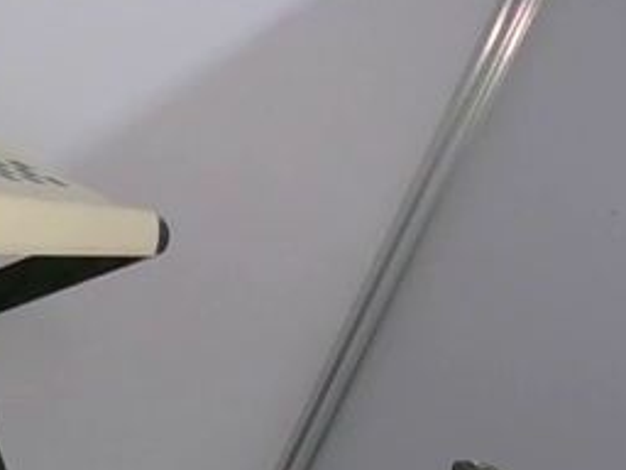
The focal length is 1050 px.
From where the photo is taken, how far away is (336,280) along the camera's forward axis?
1.093 metres

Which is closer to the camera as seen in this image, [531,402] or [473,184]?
[531,402]

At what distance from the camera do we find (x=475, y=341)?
1060mm

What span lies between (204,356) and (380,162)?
258 mm

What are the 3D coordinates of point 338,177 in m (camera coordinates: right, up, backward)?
(0.020, 0.053, -1.040)

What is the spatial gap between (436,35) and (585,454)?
41.3 centimetres

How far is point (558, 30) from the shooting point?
1.085 m

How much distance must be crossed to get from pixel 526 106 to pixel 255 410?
401 mm

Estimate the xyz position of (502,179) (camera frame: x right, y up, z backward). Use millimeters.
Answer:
(179, 50, -1083)

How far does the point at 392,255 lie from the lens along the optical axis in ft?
3.701

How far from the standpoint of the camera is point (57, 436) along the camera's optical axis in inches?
36.14

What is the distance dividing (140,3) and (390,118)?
0.322 metres

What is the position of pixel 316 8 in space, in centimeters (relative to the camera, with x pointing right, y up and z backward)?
(-0.2, 19.1, -94.1)

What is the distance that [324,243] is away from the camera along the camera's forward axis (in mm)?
1060

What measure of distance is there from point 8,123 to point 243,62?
220mm

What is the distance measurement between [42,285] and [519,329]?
0.538 metres

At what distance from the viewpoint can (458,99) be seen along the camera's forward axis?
43.80 inches

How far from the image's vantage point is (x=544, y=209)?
104.6 centimetres

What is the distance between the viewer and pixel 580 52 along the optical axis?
3.488 feet

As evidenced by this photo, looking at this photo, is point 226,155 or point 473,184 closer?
point 226,155
